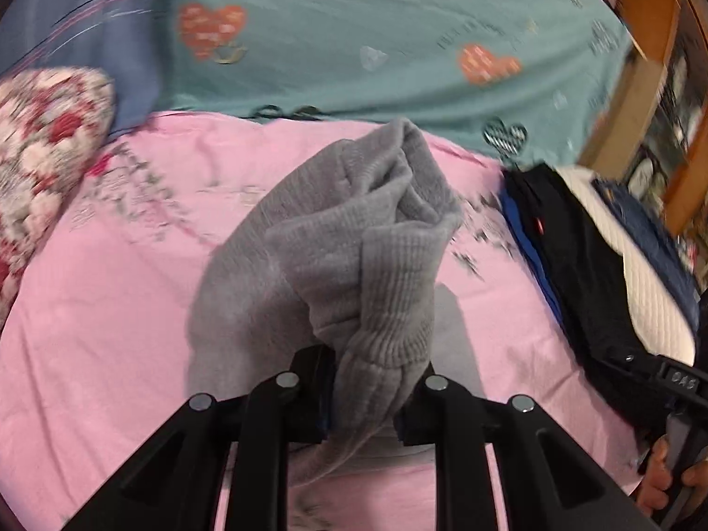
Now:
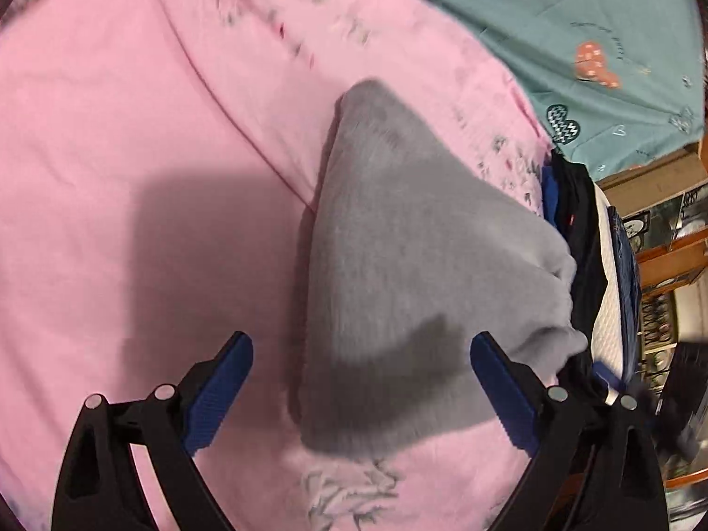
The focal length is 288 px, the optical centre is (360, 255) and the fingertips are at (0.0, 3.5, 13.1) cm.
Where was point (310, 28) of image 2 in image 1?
[212, 217]
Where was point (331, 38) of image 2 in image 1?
[229, 216]
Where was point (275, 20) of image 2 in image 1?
[186, 225]
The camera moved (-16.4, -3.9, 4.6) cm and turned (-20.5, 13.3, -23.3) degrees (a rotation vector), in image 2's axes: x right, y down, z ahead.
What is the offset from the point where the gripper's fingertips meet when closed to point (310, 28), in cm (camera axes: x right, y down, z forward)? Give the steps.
Match in image 1: (212, 217)
Lens distortion: too large to triangulate
Estimated depth ≈ 20.1 cm
Right of the camera ≈ -4.6 cm
Down from the camera ≈ -20.9 cm
From the fingertips = (right, down, depth) - fingertips = (-4.6, -20.9, 20.1) - (0.0, 3.5, 13.1) = (-4.6, -24.4, 7.0) cm
Is that point where the fingertips would close? no
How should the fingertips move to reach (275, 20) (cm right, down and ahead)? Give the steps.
Match in image 1: (186, 225)
Lens distortion: too large to triangulate
Estimated depth ≈ 17.6 cm
Right of the camera ≈ -7.3 cm
Down from the camera ≈ -20.0 cm
From the fingertips = (right, down, depth) - fingertips = (-7.3, -20.0, 17.6) - (0.0, 3.5, 13.1) = (-7.3, -23.5, 4.5) cm
Is that point where the fingertips would close? no
